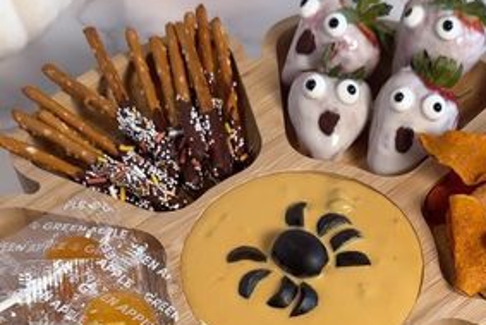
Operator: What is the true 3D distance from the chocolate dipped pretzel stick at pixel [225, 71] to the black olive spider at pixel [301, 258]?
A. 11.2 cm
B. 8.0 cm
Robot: A.
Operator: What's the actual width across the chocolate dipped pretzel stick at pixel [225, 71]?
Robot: 0.7 cm
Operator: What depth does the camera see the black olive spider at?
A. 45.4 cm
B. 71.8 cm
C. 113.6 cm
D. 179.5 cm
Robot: B.
